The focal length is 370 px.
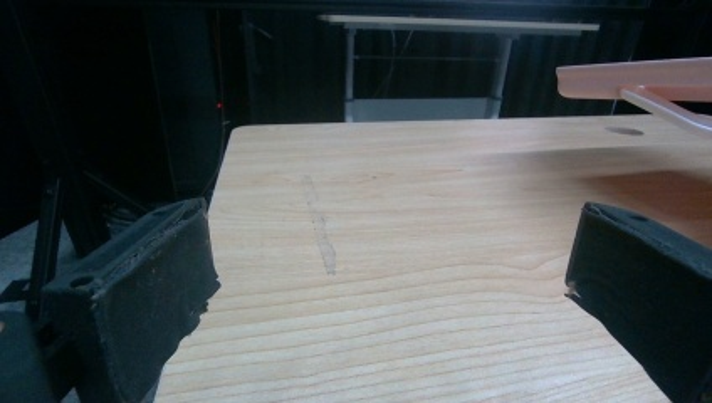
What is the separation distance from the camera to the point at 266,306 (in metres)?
0.211

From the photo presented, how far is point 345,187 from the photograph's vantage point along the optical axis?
0.352 meters

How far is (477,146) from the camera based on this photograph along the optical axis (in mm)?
461

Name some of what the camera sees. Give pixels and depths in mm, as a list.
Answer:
- table (437, 277): 236 mm

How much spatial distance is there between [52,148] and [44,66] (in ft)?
0.505

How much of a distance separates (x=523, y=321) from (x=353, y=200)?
0.562ft

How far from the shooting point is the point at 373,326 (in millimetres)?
200

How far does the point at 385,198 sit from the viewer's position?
0.333 meters

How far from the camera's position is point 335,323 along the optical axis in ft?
0.659

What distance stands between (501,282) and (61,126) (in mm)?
854

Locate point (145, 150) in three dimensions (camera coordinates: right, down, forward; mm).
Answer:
(-633, -155, 1088)

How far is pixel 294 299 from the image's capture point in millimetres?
217

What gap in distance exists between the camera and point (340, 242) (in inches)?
10.67

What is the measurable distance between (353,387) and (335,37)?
1.000m

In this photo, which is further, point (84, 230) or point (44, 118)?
point (84, 230)

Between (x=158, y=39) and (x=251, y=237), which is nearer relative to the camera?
(x=251, y=237)

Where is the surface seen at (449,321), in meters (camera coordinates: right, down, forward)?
(0.052, 0.067, 0.203)

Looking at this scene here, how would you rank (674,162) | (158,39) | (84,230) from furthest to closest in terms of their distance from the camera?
(158,39)
(84,230)
(674,162)
